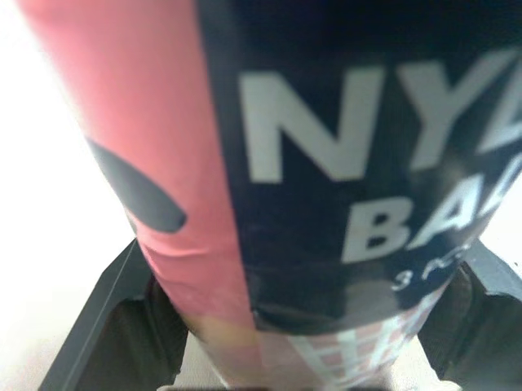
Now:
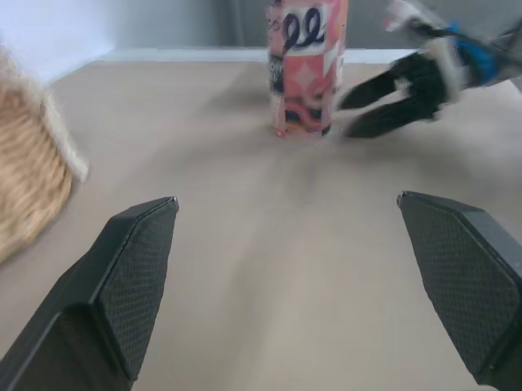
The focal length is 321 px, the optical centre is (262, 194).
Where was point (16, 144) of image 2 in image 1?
out of view
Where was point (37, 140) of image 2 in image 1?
out of view
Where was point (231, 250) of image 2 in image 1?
out of view
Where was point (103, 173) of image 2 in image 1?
out of view
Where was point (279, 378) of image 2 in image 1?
out of view
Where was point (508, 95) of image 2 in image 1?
out of view
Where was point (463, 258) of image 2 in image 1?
on the gripper
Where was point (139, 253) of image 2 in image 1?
on the gripper
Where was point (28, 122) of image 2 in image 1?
out of view
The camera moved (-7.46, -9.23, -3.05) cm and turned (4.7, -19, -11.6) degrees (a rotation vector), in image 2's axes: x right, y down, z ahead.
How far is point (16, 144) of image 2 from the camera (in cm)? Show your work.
Same point in image 1: out of view, so can't triangulate
Depth ~ 24.9 cm
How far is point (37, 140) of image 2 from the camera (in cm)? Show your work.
Same point in image 1: out of view, so can't triangulate
Depth ~ 26.7 cm
